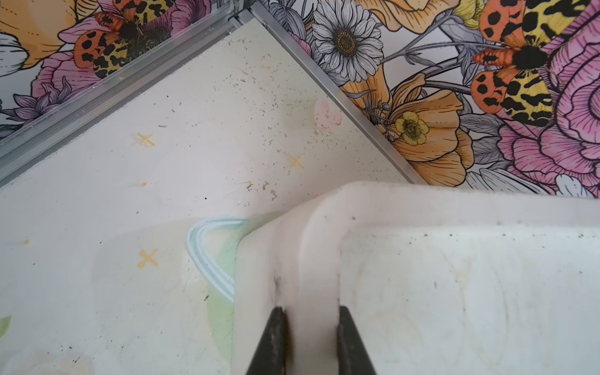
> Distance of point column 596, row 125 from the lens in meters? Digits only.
0.250
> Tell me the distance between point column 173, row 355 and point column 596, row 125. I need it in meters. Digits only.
0.505
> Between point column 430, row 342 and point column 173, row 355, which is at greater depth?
point column 173, row 355
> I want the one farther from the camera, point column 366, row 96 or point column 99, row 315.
point column 366, row 96
